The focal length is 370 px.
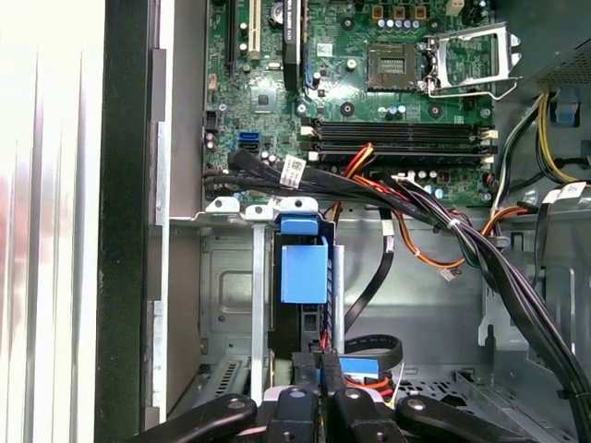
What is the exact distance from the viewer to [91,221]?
1.051ft

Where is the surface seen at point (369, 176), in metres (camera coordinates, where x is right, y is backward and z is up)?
(0.061, -0.292, 0.039)

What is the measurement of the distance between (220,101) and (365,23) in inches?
5.54

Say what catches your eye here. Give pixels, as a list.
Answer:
- blue-ended flat black disk wire [361,366]

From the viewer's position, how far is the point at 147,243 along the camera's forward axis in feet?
0.50

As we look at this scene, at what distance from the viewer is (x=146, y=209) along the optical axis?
15.1cm

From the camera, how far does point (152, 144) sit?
0.15 metres

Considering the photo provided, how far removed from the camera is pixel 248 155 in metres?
0.25

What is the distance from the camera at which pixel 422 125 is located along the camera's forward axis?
303 millimetres

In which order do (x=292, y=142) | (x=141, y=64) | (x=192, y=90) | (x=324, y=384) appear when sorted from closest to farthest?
(x=324, y=384)
(x=141, y=64)
(x=192, y=90)
(x=292, y=142)

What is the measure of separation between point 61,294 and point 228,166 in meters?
0.19

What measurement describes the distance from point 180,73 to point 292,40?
78 mm

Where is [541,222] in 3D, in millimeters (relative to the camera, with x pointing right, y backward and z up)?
(161, -235, 2)

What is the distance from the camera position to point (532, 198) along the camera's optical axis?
0.32 m

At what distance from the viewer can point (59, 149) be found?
0.32 m

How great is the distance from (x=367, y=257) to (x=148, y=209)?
0.701 feet

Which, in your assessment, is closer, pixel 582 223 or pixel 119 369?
pixel 119 369

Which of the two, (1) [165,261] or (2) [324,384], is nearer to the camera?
(2) [324,384]
